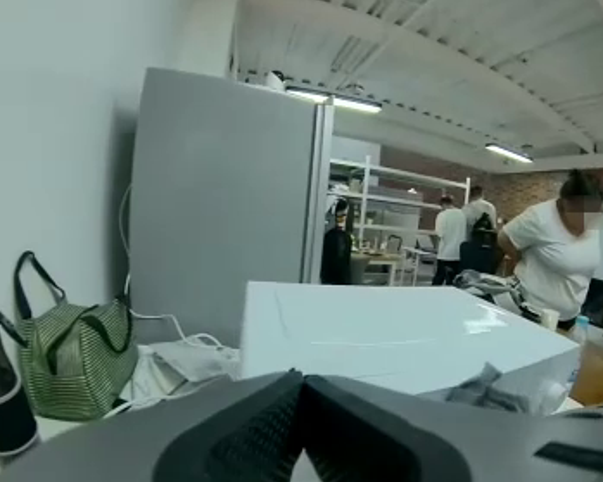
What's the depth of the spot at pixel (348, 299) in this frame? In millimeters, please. 443mm.
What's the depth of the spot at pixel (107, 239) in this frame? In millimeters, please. 799mm.
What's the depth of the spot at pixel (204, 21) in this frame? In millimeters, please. 1251mm.
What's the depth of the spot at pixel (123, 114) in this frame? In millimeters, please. 794mm.
